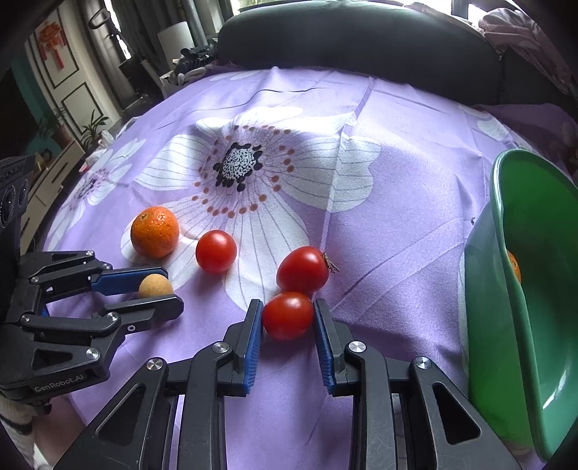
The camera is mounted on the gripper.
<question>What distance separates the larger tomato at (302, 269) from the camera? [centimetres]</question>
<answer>12.0</answer>
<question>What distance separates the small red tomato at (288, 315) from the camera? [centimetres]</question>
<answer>10.6</answer>
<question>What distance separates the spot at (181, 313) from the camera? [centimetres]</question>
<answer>13.6</answer>
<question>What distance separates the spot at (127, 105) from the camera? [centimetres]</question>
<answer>154.8</answer>
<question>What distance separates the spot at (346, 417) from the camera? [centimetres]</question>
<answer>8.3</answer>
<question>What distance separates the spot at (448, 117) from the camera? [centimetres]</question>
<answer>22.6</answer>
